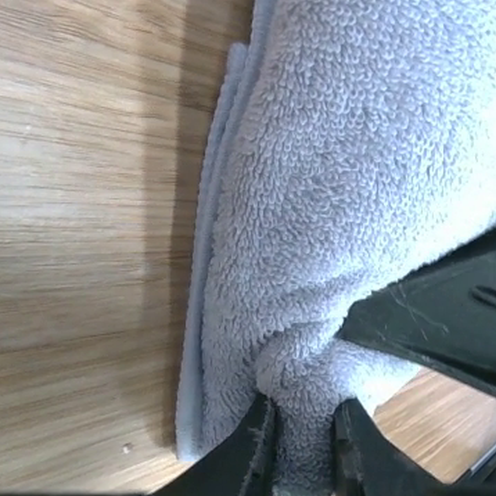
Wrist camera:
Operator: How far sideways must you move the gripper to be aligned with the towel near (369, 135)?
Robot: Right by 1.4 centimetres
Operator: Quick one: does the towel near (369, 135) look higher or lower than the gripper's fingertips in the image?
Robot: Higher
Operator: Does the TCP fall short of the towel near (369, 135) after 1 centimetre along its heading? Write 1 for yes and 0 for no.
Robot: 1
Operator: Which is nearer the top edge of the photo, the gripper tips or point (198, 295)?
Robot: Point (198, 295)
